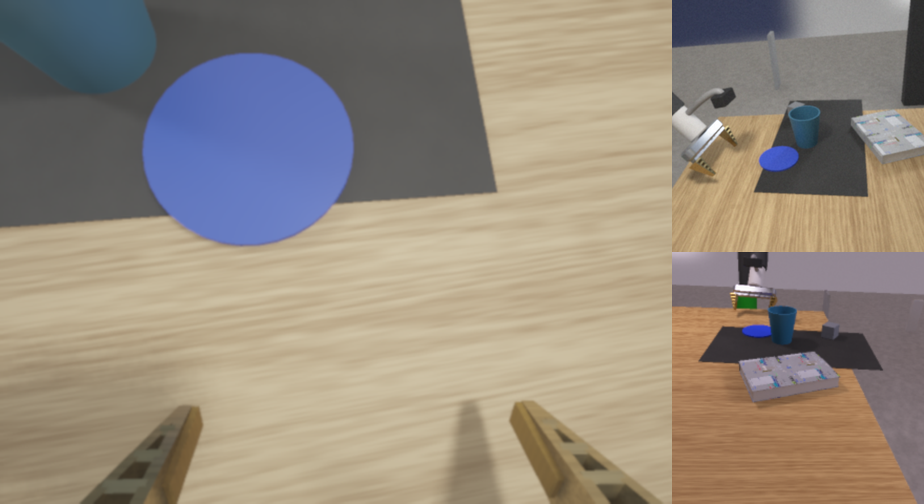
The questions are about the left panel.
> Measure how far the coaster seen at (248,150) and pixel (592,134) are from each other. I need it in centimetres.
16.1cm
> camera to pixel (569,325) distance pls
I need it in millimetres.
157mm
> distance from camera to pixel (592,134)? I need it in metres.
0.177m
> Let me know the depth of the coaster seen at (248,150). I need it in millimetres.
162mm
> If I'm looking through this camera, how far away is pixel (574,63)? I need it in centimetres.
18.5cm
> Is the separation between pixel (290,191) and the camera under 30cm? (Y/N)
Y
